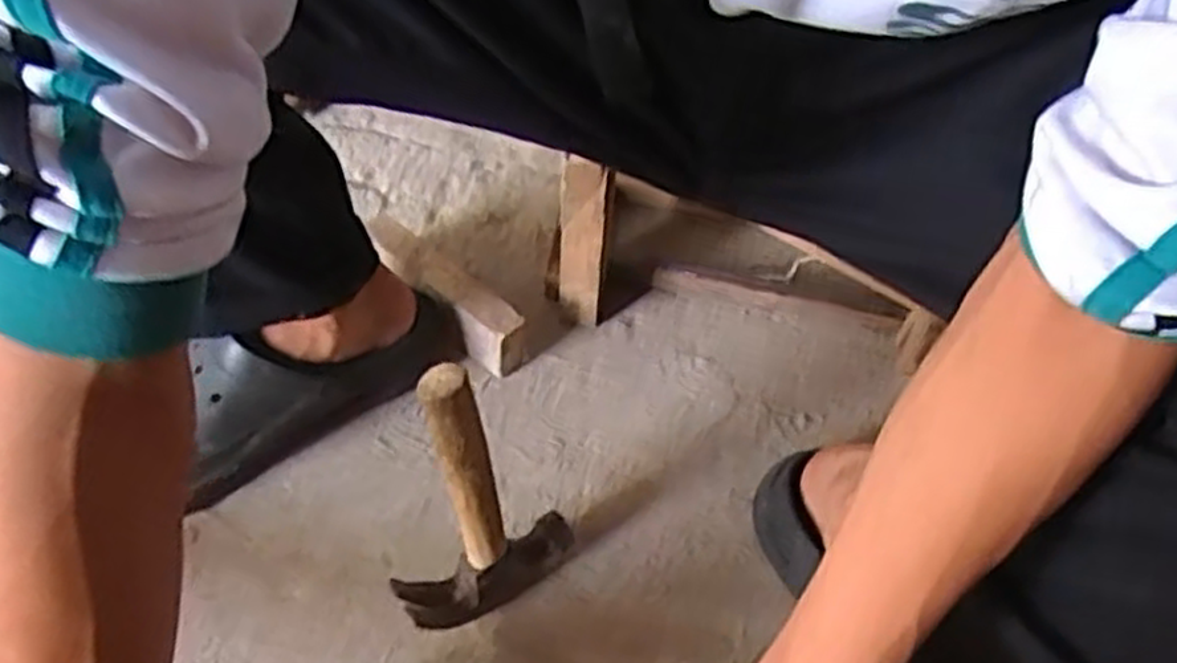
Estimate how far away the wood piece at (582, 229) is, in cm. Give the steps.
Edge pixels: (594, 162), (574, 320)
Real size ≈ 12.3 cm
Apparent size = √((594 − 574)² + (320 − 162)²) = 159 px
Focal length ≈ 970 px
Depth = focal length × real size / apparent size = 970 × 12.3 / 159 = 75.0 cm
